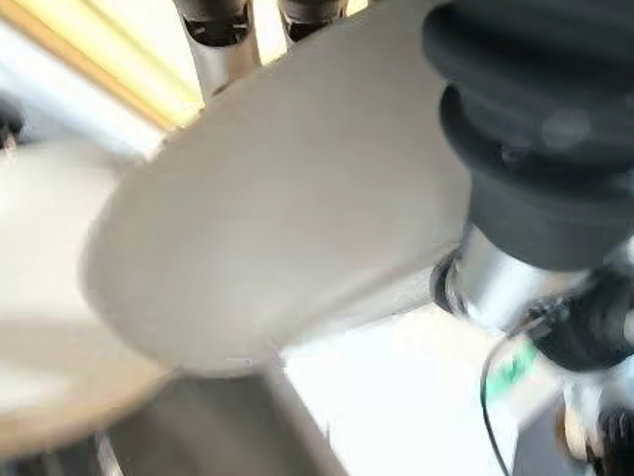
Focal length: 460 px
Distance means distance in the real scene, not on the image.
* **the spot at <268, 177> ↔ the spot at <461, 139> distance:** 38 mm
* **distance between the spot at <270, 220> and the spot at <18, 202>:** 347 mm
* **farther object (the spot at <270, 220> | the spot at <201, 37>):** The spot at <201, 37>
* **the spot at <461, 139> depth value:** 70 mm
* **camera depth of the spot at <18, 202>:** 367 mm
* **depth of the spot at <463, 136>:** 69 mm
